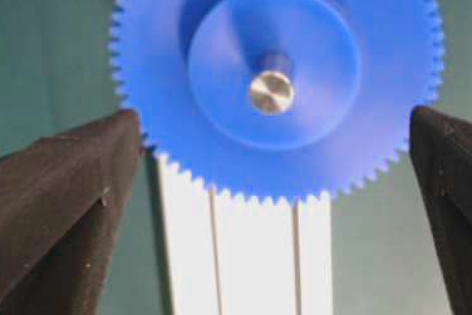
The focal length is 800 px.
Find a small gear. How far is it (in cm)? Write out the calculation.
Position in the image: (278, 44)
Endpoints: (114, 75), (439, 20)
Apparent size = √((439 - 114)² + (75 - 20)²) = 330 px
True size ≈ 10.1 cm
Distance from the camera = focal length · true size / apparent size = 800 · 10.1 / 330 = 24.5 cm
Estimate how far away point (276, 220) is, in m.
0.299
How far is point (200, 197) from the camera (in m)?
0.297
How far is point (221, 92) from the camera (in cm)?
23.5
